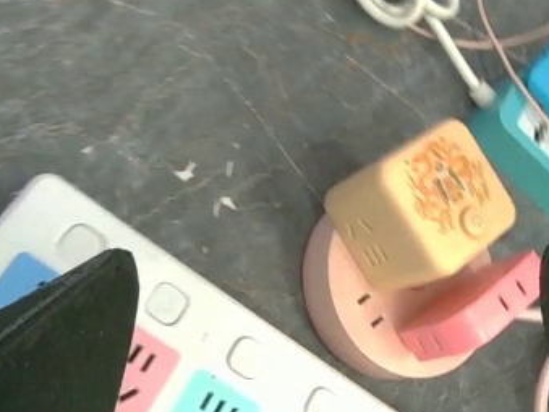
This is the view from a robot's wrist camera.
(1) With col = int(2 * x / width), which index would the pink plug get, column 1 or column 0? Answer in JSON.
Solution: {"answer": "column 1"}
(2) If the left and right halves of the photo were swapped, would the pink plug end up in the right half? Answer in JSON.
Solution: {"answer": "no"}
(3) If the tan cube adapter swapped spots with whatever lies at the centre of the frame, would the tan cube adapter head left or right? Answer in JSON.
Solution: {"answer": "left"}
